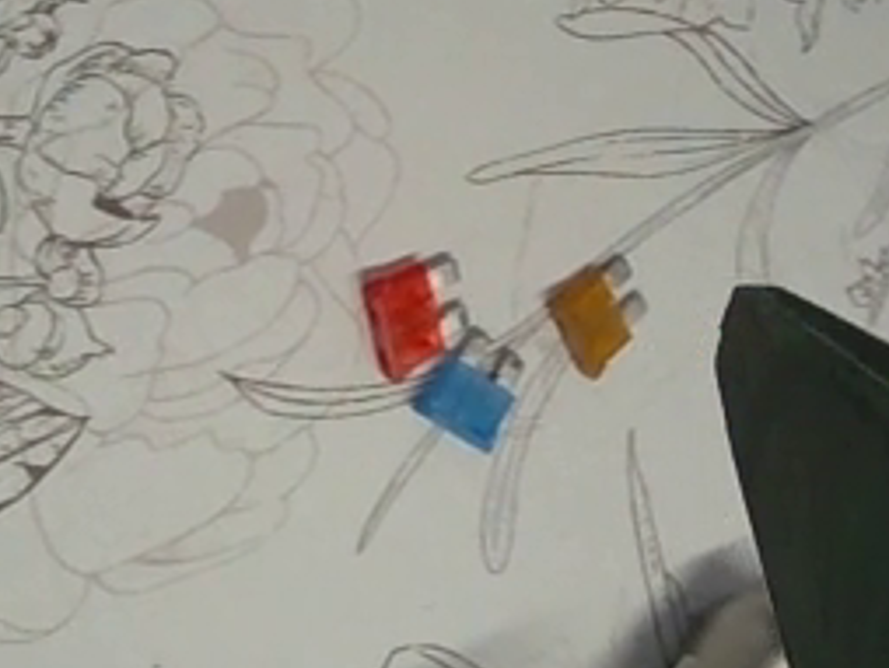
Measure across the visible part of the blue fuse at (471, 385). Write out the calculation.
Physical size: about 1.7 cm
Endpoints: (448, 432), (489, 351)
Size in the image = sqrt((489 - 448)^2 + (432 - 351)^2) = 91 px
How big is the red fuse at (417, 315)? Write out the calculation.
Physical size: about 2.0 cm
Endpoints: (403, 259), (429, 361)
Size in the image = sqrt((429 - 403)^2 + (361 - 259)^2) = 105 px
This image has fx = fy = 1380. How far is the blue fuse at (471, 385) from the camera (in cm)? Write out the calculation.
Distance = focal length * physical size / size in the image = 1380 * 1.7 / 91 = 25.8 cm
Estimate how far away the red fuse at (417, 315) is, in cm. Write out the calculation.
Distance = focal length * physical size / size in the image = 1380 * 2.0 / 105 = 26.3 cm
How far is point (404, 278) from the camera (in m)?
0.243
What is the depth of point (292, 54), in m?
0.225
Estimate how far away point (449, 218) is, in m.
0.248
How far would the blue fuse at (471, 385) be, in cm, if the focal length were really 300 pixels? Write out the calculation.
Distance = focal length * physical size / size in the image = 300 * 1.7 / 91 = 5.6 cm
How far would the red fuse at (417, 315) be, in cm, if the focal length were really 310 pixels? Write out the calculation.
Distance = focal length * physical size / size in the image = 310 * 2.0 / 105 = 5.9 cm
